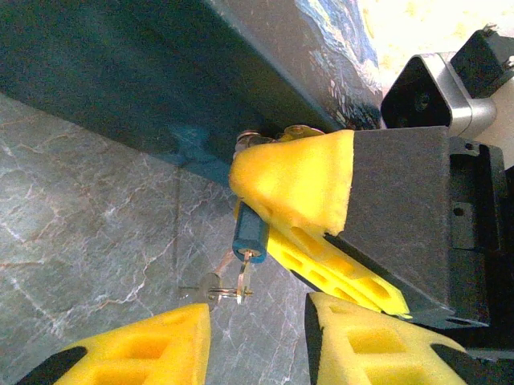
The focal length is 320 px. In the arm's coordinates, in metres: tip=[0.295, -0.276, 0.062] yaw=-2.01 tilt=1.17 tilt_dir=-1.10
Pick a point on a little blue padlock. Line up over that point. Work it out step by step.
Little blue padlock: at (250, 234)
Going straight down, the gripper lands at: (149, 310)
Offset right in the image ≈ -0.003 m
Offset up in the image ≈ 0.022 m
Image right, in the arm's axes = (cos(yaw), sin(yaw)) = (cos(-2.01), sin(-2.01)) = (-0.425, -0.905)
Image up, in the arm's axes = (-sin(yaw), cos(yaw)) = (0.905, -0.425)
Move = offset right × image right + offset up × image up = -0.003 × (-0.425, -0.905) + 0.022 × (0.905, -0.425) = (0.021, -0.007) m
Target = tip + move = (0.295, -0.276) + (0.021, -0.007) = (0.316, -0.283) m
Distance to move = √(0.021² + (-0.007)²) = 0.022 m
Lined up already (within 0.02 m)? 0.022 ≥ 0.02, so no
